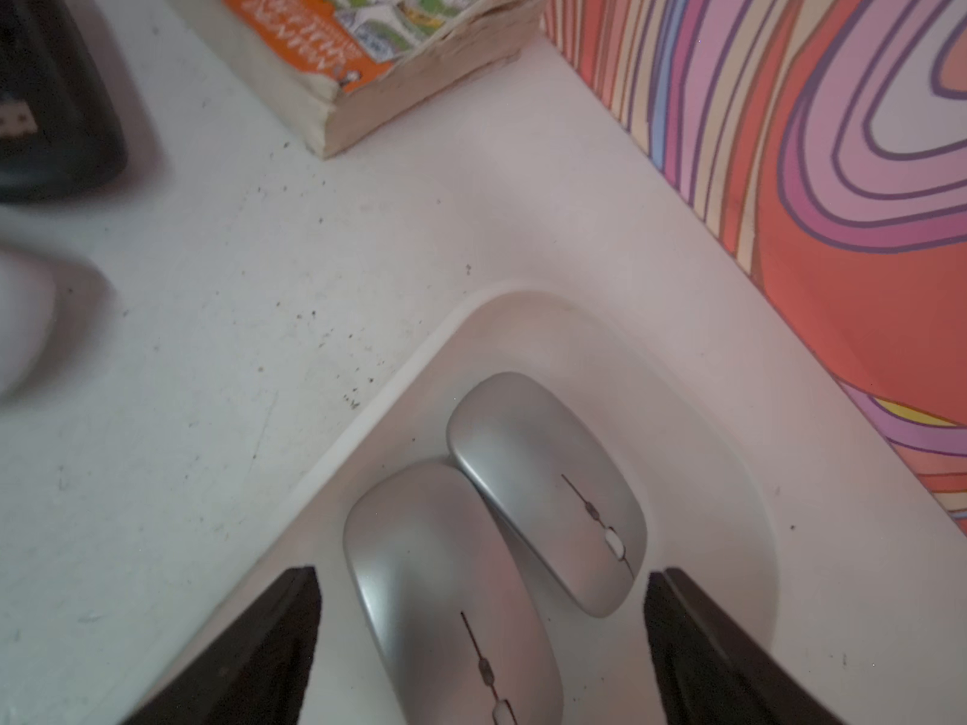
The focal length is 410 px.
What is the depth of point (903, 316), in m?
0.317
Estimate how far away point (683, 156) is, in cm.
35.5
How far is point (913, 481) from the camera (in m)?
0.335
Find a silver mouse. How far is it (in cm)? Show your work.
Location: (537, 464)
Edges: (472, 390), (635, 576)
Size in the image = √((635 − 472)² + (576 − 390)²) = 247 px
Actual size ≈ 11.0 cm
Distance from the camera = focal length × actual size / size in the image = 410 × 11.0 / 247 = 18.3 cm
